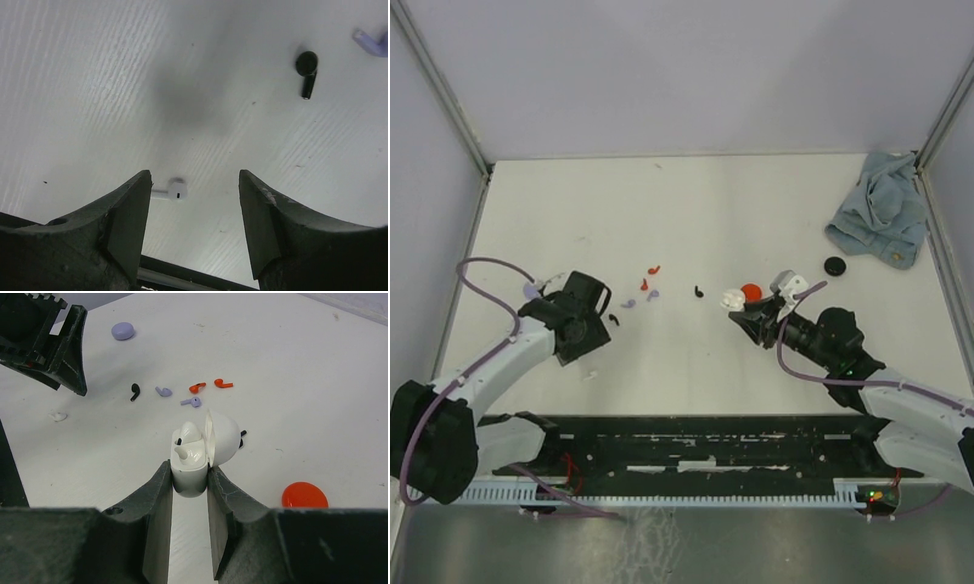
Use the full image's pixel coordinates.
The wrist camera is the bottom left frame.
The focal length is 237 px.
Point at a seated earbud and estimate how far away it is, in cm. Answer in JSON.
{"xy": [190, 432], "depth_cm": 14.1}
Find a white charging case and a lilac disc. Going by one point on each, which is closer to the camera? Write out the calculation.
White charging case: at (193, 475), depth ≈ 12.3 cm
Lilac disc: at (122, 330), depth ≈ 50.3 cm
Comparison: 12.3 < 50.3
Answer: white charging case
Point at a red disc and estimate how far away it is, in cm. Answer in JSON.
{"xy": [305, 494], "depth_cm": 26.6}
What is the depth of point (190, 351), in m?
0.471
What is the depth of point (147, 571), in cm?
7.0
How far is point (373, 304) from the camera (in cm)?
47.9
